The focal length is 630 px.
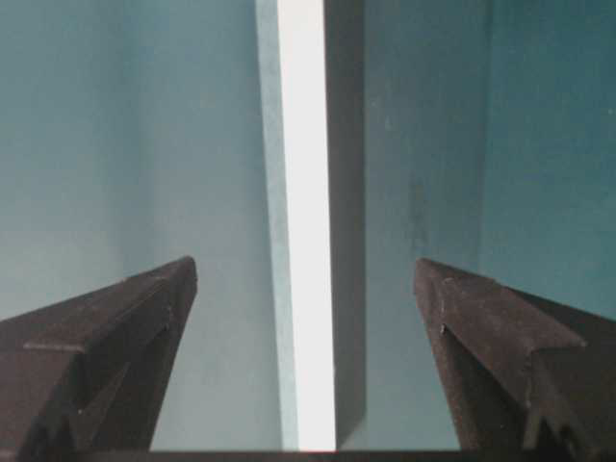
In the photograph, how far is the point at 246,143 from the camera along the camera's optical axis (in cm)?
26.3

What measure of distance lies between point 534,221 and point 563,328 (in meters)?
0.188

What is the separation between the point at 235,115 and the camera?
0.260m

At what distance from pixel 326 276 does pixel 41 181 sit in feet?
0.429

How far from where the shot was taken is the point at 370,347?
29.3 cm

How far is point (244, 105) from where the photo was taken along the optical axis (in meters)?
0.258

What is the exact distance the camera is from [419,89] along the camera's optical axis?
0.831 ft

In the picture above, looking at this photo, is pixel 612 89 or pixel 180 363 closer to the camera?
pixel 612 89

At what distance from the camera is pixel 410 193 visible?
268 mm

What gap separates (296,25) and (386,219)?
8.9 cm

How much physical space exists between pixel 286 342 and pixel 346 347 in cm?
2.8

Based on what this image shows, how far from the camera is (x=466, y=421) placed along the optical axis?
11.8 centimetres

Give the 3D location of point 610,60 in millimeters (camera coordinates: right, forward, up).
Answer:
(121, 246, 71)

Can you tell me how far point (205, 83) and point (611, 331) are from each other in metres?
0.200

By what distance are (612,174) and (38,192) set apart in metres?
0.245

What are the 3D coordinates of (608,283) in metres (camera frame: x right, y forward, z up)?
(0.135, 0.278, -0.019)

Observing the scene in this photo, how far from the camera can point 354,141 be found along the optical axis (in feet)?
0.856

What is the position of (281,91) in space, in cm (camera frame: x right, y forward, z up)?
(-0.9, 25.4, 6.0)

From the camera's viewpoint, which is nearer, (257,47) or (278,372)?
(257,47)

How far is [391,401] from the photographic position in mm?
303

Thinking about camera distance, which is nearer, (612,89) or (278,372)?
(612,89)
